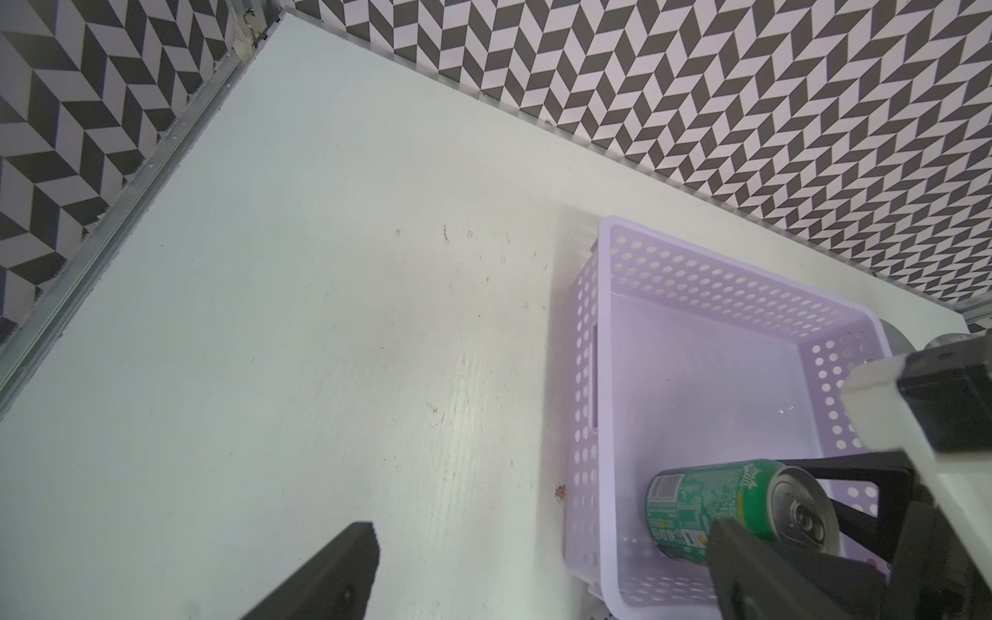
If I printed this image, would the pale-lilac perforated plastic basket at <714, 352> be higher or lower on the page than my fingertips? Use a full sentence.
The pale-lilac perforated plastic basket at <714, 352> is higher in the image.

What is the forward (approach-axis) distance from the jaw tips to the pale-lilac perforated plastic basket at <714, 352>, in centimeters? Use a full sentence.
Looking down the gripper's axis, the fingertips are behind the pale-lilac perforated plastic basket at <714, 352> by 26.8 cm.

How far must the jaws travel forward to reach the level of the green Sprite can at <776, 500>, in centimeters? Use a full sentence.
Counting only the direction the gripper points, the green Sprite can at <776, 500> is ahead of the jaw tips by 7.6 cm.

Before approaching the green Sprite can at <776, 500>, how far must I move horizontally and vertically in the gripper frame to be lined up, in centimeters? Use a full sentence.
The in-plane displacement from the gripper axis to the green Sprite can at <776, 500> amounts to 14.7 cm to the right and 8.6 cm down.

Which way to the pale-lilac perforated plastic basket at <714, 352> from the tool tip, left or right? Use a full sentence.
To line up with the pale-lilac perforated plastic basket at <714, 352>, the gripper must shift right.

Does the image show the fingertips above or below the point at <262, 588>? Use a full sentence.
The fingertips appear above the point at <262, 588> in the image.

